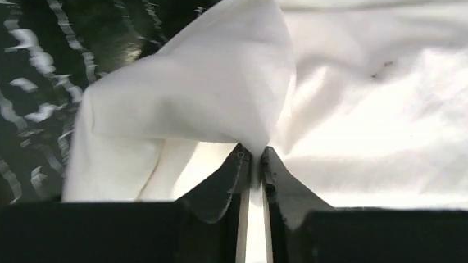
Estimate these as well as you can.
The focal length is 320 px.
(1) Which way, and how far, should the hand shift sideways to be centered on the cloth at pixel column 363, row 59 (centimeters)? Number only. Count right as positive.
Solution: 6.3
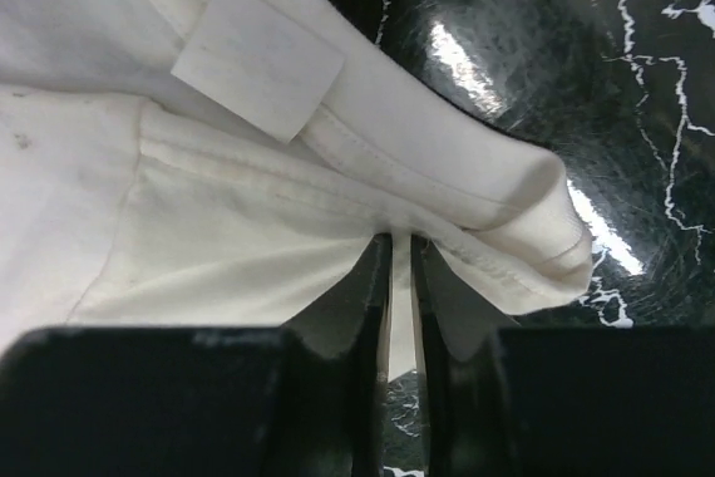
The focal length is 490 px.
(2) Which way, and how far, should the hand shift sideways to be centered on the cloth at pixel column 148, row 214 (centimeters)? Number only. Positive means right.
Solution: -6.7
